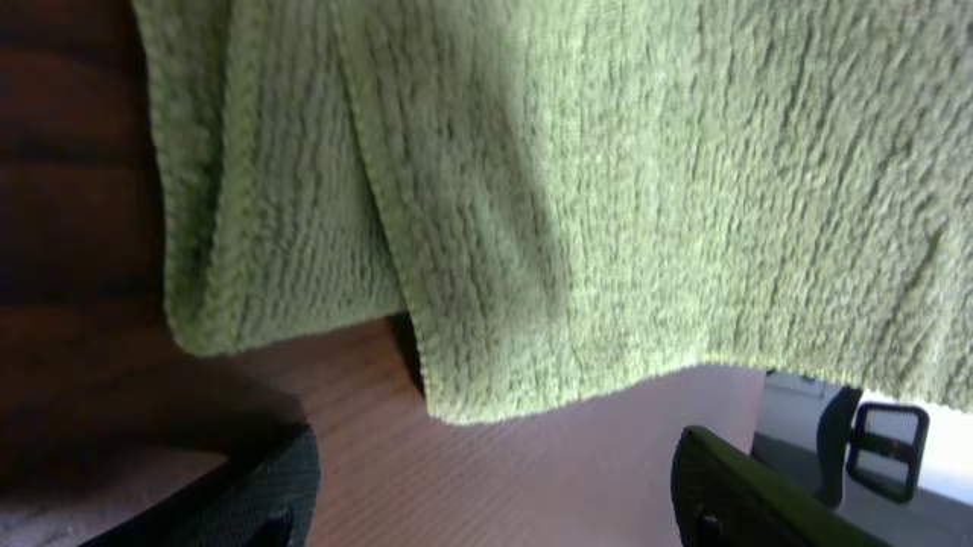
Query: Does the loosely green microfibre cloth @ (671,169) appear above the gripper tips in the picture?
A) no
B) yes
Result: B)
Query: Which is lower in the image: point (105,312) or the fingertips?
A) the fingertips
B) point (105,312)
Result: A)
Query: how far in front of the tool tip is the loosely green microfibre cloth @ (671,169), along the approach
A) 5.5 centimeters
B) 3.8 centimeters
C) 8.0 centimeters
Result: A)
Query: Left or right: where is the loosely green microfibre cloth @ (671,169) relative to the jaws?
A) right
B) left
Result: A)
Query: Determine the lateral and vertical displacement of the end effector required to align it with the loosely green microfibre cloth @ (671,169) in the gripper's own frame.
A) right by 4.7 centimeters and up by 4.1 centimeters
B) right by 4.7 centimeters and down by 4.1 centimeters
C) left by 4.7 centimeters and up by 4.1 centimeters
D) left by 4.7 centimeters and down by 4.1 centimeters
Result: A)
